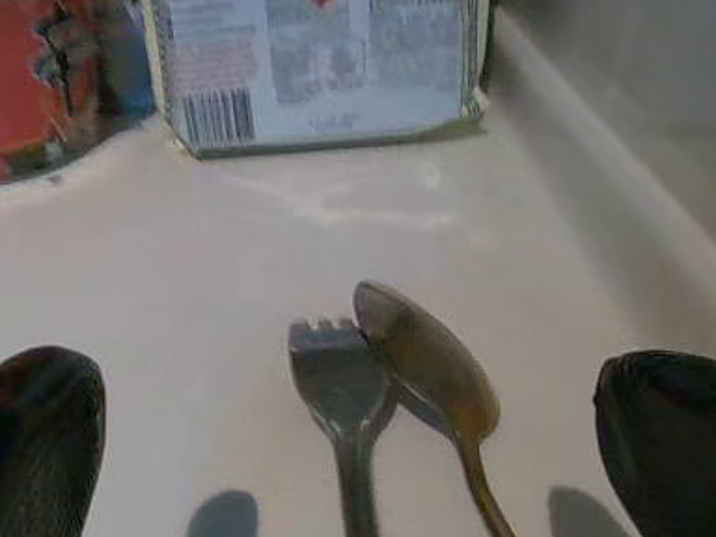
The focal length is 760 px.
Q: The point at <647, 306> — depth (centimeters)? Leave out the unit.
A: 21.5
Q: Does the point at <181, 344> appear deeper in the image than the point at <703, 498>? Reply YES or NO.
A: YES.
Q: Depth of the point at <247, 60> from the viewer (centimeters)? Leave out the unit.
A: 31.9
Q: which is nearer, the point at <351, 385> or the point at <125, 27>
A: point at <351, 385>
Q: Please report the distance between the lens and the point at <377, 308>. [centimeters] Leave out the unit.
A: 21.8
